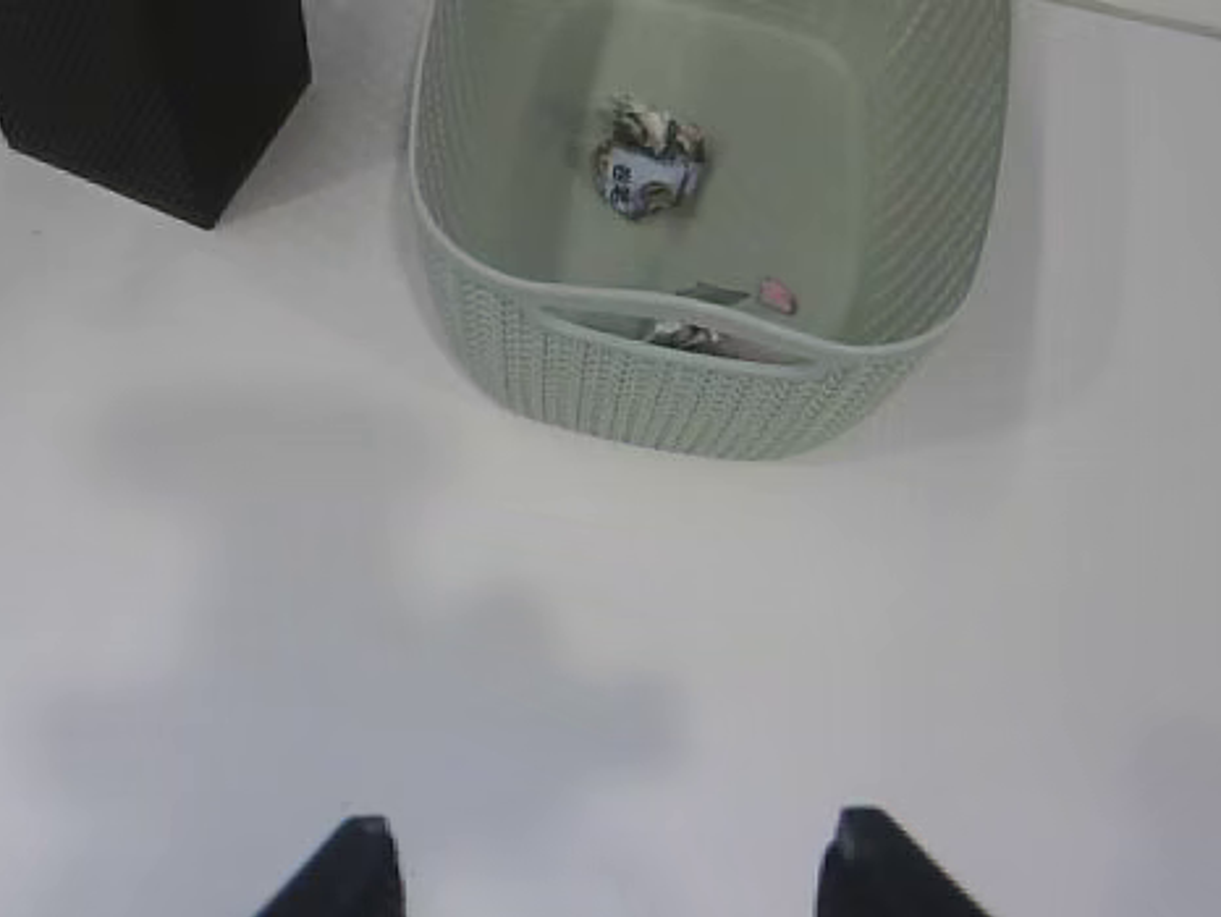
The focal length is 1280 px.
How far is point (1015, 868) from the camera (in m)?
0.362
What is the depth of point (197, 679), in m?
0.357
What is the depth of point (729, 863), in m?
0.354
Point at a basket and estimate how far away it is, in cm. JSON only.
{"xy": [850, 116], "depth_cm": 45.3}
